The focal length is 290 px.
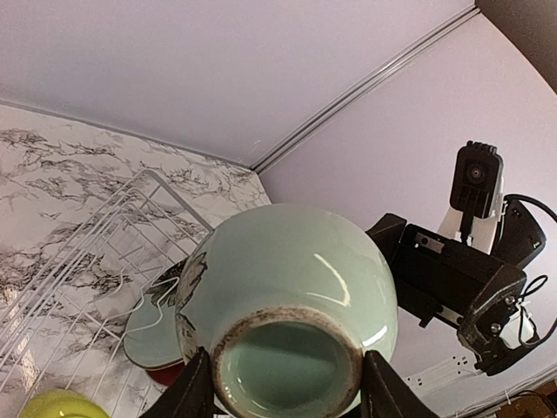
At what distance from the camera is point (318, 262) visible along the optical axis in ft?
0.362

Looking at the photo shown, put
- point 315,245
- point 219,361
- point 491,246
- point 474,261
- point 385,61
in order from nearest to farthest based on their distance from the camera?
point 219,361 < point 315,245 < point 474,261 < point 491,246 < point 385,61

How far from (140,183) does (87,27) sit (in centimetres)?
30.3

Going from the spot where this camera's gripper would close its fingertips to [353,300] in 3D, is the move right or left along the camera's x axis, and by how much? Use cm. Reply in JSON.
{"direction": "right", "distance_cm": 2.5}

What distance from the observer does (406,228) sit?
0.244 meters

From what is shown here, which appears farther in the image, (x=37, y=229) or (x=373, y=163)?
(x=373, y=163)

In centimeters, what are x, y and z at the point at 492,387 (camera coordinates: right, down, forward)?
(58.3, 48.3, 58.1)

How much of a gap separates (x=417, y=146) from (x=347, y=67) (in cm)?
29.7

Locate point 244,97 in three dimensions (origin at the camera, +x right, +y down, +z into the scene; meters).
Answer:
(-0.097, -0.285, 0.676)

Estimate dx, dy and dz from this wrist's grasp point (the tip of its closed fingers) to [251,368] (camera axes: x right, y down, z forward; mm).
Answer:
(-12, 1, 1)

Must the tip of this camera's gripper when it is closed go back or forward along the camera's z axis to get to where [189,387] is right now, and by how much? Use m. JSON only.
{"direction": "back", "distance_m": 0.023}

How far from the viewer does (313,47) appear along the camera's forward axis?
0.619 metres

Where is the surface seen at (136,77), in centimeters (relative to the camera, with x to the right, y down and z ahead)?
(-28.1, -26.0, 46.9)

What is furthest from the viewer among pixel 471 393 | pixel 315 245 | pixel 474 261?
pixel 471 393

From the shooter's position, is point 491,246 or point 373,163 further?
point 373,163

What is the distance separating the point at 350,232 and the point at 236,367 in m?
0.080

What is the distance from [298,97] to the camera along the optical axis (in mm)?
768

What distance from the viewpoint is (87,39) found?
1.134 ft

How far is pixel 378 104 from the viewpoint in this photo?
82.2cm

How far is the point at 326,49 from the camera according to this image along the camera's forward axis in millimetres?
641

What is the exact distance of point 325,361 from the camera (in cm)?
9.3

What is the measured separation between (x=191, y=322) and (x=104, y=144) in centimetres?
51.4

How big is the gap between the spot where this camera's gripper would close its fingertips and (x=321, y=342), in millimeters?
15

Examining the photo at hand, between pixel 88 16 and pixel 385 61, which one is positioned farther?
pixel 385 61

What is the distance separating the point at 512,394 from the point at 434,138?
778 millimetres

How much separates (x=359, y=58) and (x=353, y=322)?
802 millimetres

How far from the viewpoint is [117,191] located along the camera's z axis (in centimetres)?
45.5
